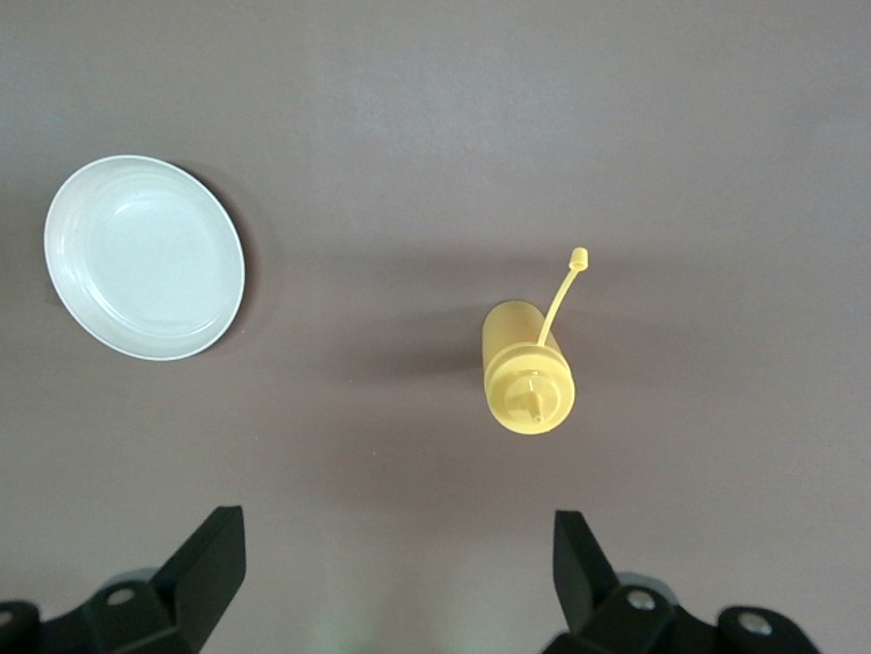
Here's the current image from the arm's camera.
**Question:** Hit the cream-white plate at pixel (143,251) sideways toward the farthest side edge of the frame. Which way is that, right or left?
**Answer:** right

**Question:** I want a half-size crop that excludes the cream-white plate at pixel (143,251). Which half do I discard, left or right?
**Answer:** left

